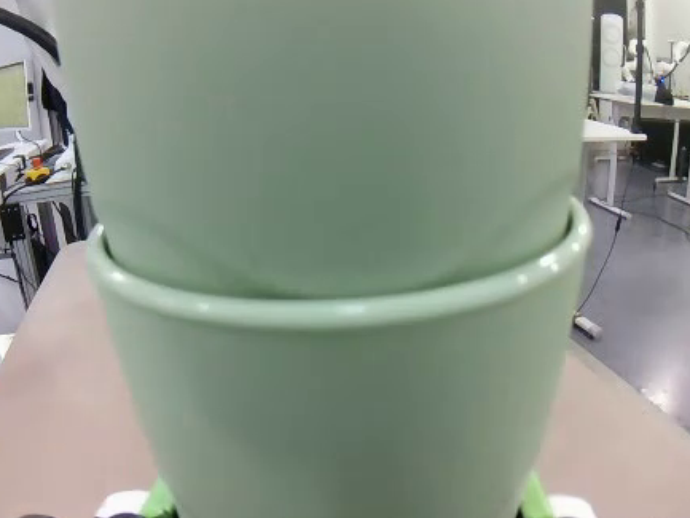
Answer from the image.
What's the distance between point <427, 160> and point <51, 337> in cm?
72.3 cm
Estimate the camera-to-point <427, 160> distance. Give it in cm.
5.5 cm
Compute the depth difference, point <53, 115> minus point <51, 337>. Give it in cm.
167.5 cm
